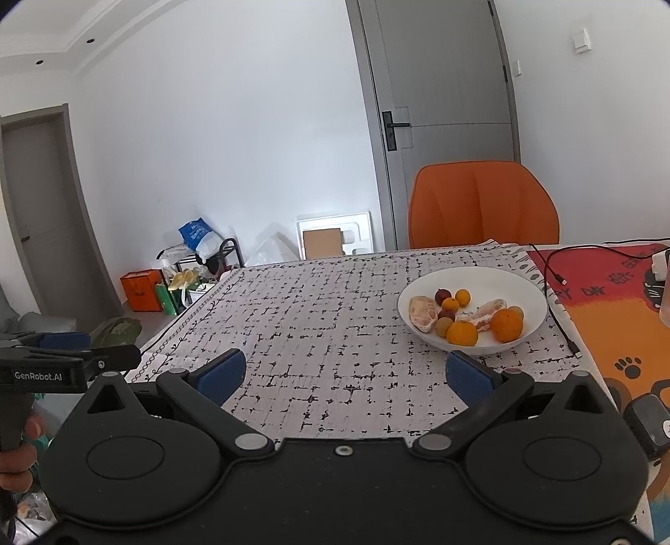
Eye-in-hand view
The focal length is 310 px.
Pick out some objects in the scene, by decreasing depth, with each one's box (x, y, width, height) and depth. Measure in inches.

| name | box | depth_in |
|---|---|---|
| orange box | [120, 270, 43, 42] | 87.7 |
| brown cardboard box | [303, 228, 41, 32] | 76.3 |
| blue plastic bag | [178, 218, 45, 43] | 75.7 |
| gray door | [358, 0, 157, 249] | 56.6 |
| orange chair | [408, 161, 151, 88] | 33.9 |
| white plate | [398, 267, 149, 89] | 17.6 |
| orange fruit | [454, 289, 17, 18] | 16.8 |
| orange fruit | [441, 297, 19, 15] | 16.2 |
| raw chicken piece | [409, 296, 29, 37] | 15.9 |
| raw chicken piece | [464, 299, 44, 33] | 14.6 |
| orange fruit | [446, 321, 32, 25] | 13.2 |
| orange fruit | [490, 309, 33, 34] | 13.0 |

